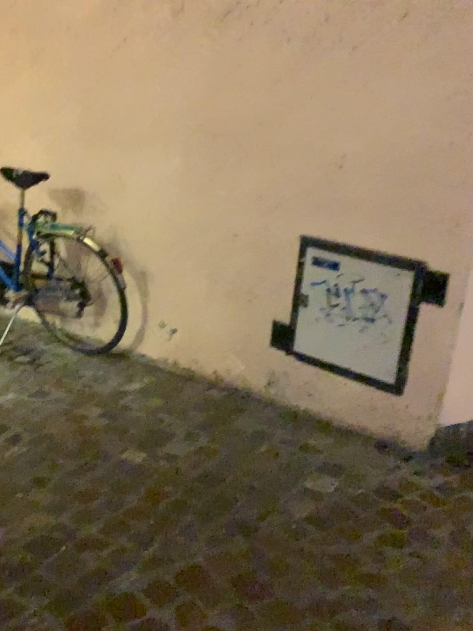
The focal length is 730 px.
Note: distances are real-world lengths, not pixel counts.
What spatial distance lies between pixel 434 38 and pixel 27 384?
2.21 metres

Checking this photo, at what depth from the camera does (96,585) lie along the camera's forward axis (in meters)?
1.95

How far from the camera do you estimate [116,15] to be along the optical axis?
3.35 m

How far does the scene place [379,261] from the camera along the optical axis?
282cm

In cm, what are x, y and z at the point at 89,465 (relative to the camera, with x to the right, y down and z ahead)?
(-53, 54, 260)

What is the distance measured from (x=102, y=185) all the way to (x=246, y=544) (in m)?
2.10

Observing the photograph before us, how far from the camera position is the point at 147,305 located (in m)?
3.64

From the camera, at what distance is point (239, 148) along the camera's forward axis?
310cm

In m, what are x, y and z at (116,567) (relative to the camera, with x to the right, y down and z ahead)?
(-0.34, 0.71, 2.03)

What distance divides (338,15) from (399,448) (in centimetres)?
166

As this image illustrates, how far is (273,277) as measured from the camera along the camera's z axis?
10.3ft

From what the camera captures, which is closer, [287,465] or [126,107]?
[287,465]

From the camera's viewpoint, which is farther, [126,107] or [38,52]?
[38,52]

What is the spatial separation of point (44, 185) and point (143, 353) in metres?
1.06

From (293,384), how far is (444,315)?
753 millimetres

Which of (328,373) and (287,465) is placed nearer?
(287,465)

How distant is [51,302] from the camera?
404cm

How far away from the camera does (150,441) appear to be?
2.81 meters

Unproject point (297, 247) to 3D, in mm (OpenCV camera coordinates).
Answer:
(253, -283, 3030)

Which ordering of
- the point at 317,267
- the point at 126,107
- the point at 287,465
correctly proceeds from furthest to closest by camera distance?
the point at 126,107
the point at 317,267
the point at 287,465

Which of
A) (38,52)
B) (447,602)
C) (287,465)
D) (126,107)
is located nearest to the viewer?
(447,602)

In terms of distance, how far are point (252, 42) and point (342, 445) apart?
1.65 metres

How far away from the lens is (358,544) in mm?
2245
